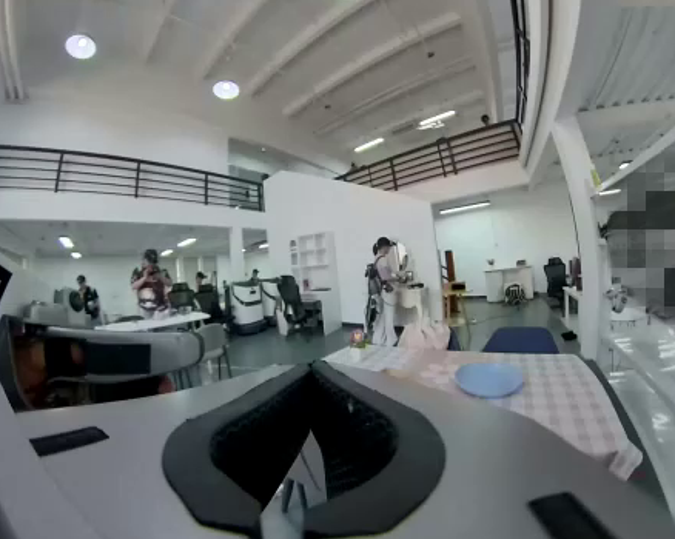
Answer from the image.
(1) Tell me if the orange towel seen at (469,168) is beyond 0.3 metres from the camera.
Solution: The camera can't see the orange towel from here.
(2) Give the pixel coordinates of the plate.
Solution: (489,381)
